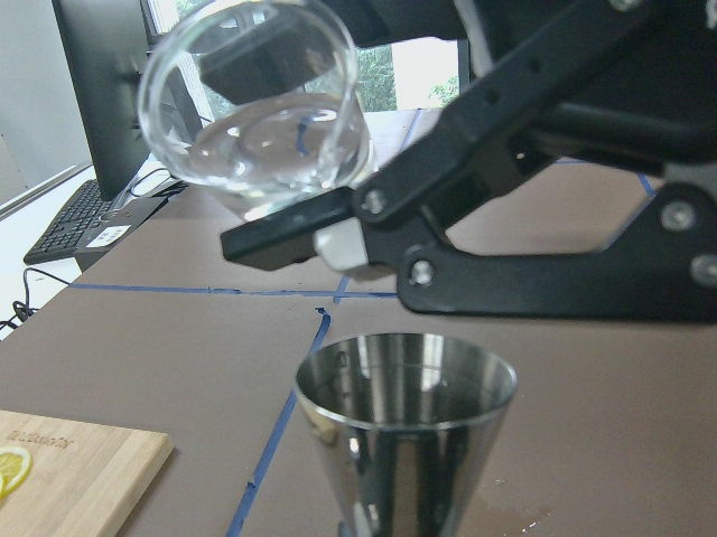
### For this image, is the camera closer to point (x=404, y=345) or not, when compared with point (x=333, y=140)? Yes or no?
no

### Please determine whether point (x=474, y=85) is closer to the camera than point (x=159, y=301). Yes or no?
yes

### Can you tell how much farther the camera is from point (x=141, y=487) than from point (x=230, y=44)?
0.292 meters

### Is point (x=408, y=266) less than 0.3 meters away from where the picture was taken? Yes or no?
yes

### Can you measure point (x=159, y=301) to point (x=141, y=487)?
0.299 meters

